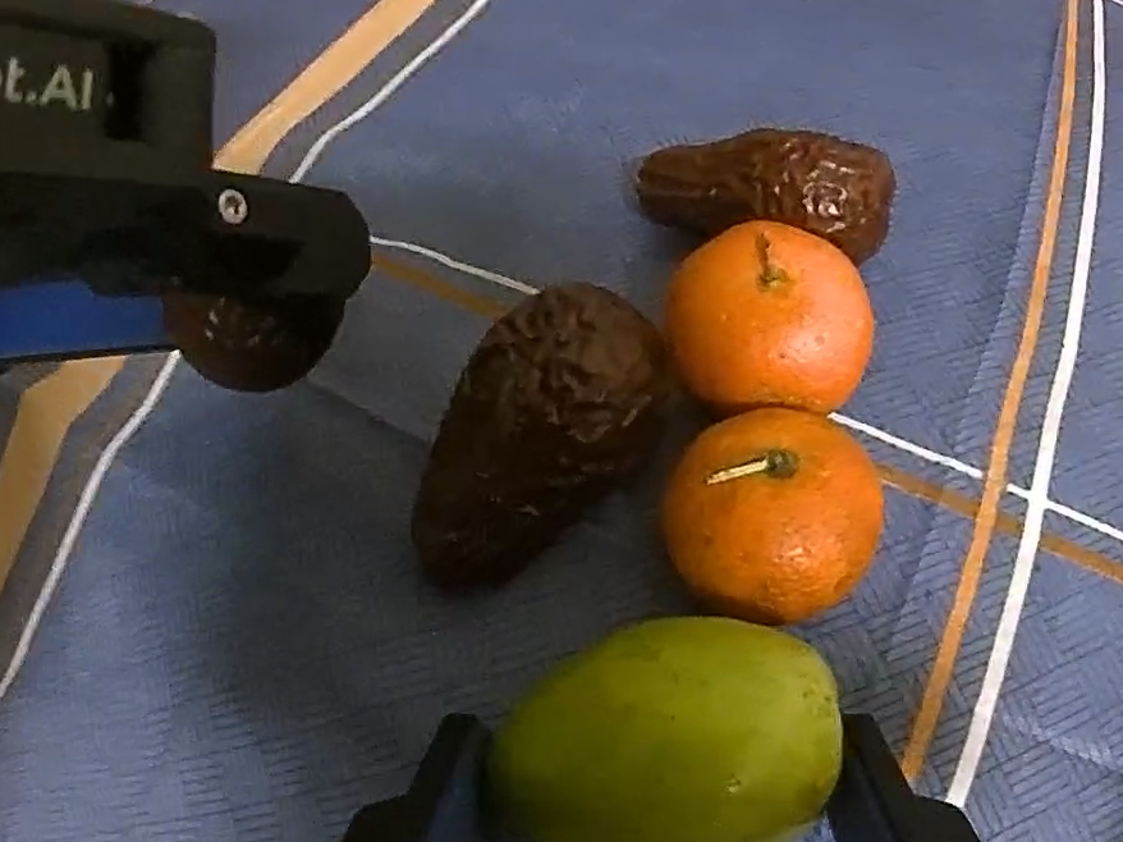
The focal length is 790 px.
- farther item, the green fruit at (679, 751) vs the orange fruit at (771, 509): The orange fruit
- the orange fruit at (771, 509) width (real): 4 cm
